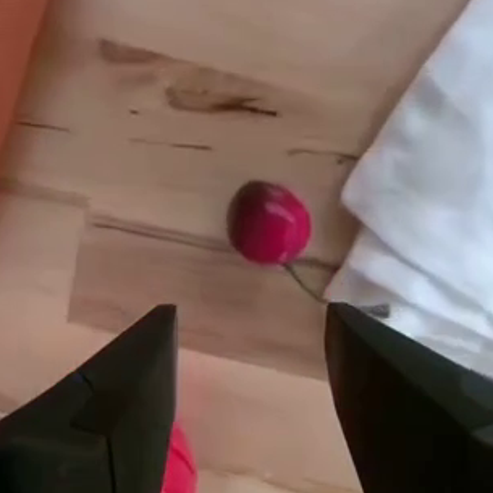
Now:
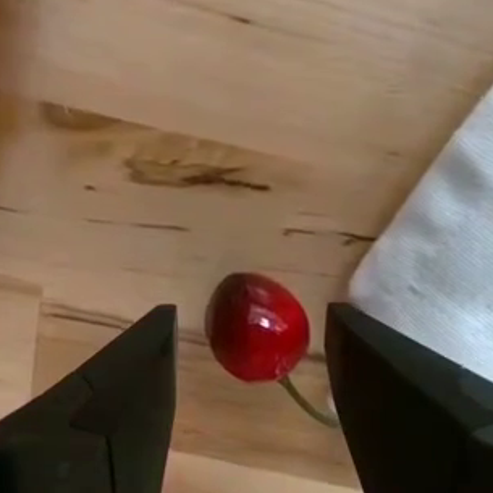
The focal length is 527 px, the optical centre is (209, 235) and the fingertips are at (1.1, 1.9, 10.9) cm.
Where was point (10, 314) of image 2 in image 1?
[60, 224]
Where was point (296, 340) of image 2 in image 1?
[300, 235]
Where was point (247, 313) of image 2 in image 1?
[261, 212]
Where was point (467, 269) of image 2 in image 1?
[433, 172]
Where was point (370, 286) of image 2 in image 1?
[358, 194]
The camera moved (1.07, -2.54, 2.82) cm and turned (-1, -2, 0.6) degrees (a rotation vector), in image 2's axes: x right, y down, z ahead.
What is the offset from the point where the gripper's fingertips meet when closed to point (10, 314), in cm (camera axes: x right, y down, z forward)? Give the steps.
Match in image 1: (60, 224)
Lens distortion: small
Without the rotation = (60, 224) rotated by (1, 2, -0.6) degrees = (79, 216)
Shift in y = 216 − 314 = -98 px
Pixels from centre = 216 − 235 = -19 px
Depth = (focal length × move down − pixels from centre × move ahead) / shift = (527 × (-2.54) − (-19) × 2.82) / (-98) = (-1338.58 − (-53.58)) / (-98) = -1285 / (-98) = 13.1 cm
Right of the camera = (x − centre x) × depth / focal length = (10 − 209) × 13.1 / 527 = -4.9 cm
Down from the camera = (y − centre y) × depth / focal length = (314 − 235) × 13.1 / 527 = 2.0 cm
Offset = (right, down, depth) − fingertips = (-4.9, 2.0, 13.1) − (1.1, 1.9, 10.9) = (-6.0, 0.1, 2.2) cm
Between the fingers? no
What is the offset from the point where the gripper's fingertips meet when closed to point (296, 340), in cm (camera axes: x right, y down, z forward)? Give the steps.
Match in image 1: (300, 235)
Lens distortion: small
Without the rotation = (300, 235) rotated by (1, 2, -0.6) degrees = (319, 225)
Shift in y = 225 − 340 = -115 px
Pixels from centre = 225 − 235 = -10 px
Depth = (focal length × move down − pixels from centre × move ahead) / shift = (527 × (-2.54) − (-10) × 2.82) / (-115) = (-1338.58 − (-28.2)) / (-115) = -1310.38 / (-115) = 11.4 cm
Right of the camera = (x − centre x) × depth / focal length = (296 − 209) × 11.4 / 527 = 1.9 cm
Down from the camera = (y − centre y) × depth / focal length = (340 − 235) × 11.4 / 527 = 2.3 cm
Offset = (right, down, depth) − fingertips = (1.9, 2.3, 11.4) − (1.1, 1.9, 10.9) = (0.8, 0.4, 0.5) cm
Between the fingers? yes
